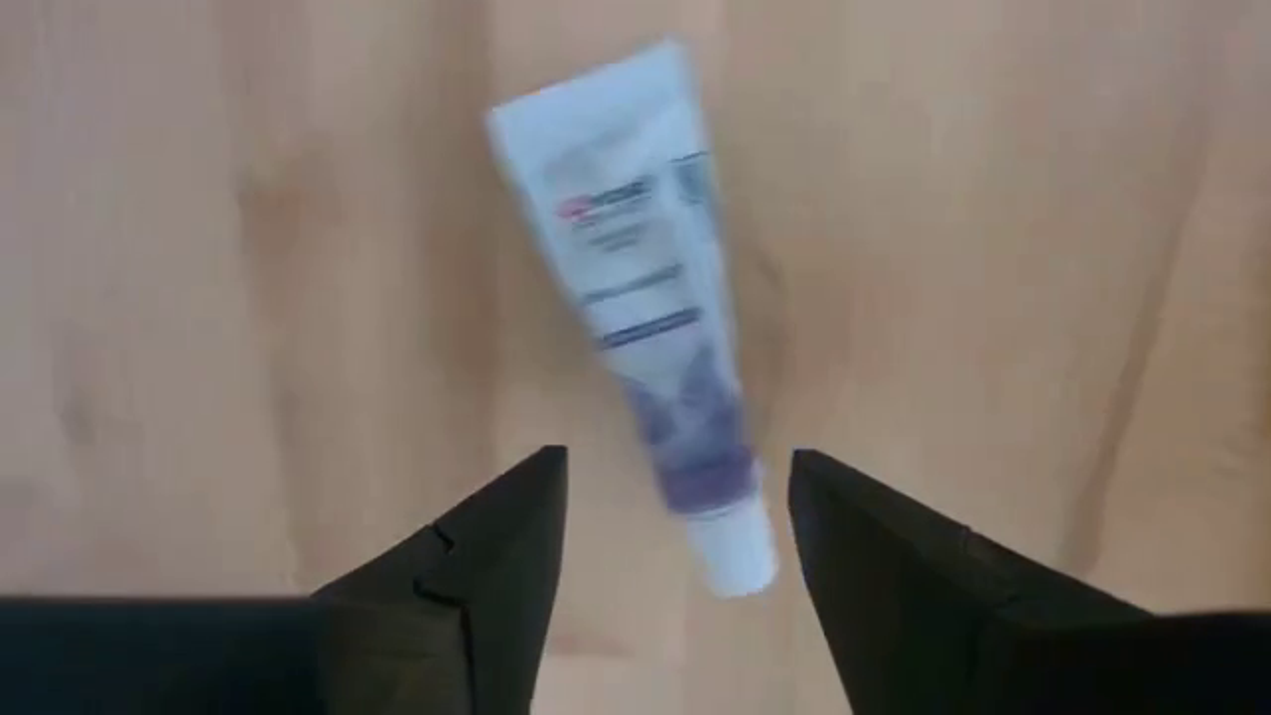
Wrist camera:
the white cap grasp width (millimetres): 15
